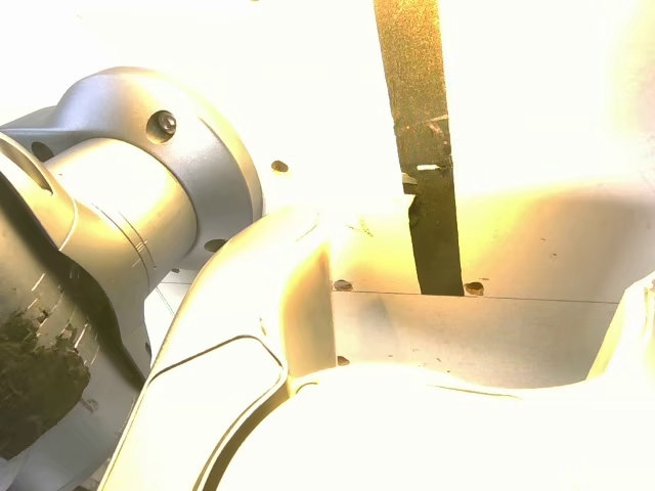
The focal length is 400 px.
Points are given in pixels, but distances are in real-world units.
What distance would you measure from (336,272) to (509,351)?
0.098m

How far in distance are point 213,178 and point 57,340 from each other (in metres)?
0.085

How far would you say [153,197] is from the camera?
0.531ft

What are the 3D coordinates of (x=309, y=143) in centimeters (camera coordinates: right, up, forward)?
(-0.6, 4.3, 16.6)

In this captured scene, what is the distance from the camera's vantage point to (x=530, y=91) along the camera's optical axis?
0.424ft

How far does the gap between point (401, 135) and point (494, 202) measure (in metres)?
0.045

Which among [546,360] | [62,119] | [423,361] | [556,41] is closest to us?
[556,41]

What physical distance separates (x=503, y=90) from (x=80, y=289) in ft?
0.512

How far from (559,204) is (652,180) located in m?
0.028

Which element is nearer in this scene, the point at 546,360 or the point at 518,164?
the point at 518,164

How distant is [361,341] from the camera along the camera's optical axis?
23.7 cm

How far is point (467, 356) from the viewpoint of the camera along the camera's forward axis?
0.713 ft

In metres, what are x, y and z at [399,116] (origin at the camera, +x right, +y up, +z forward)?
(0.028, 0.048, 0.148)

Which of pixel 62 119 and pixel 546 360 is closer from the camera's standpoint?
pixel 62 119

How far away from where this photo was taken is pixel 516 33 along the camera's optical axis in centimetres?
12.1

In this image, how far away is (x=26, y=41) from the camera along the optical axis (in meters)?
0.178

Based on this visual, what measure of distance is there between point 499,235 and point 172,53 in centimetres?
15.3

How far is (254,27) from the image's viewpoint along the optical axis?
144 millimetres

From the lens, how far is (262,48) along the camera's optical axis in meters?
0.147

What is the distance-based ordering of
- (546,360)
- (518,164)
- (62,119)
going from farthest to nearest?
(546,360), (62,119), (518,164)

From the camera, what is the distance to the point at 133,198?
0.510ft

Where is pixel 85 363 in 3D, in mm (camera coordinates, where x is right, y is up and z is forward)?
(-80, -39, 132)
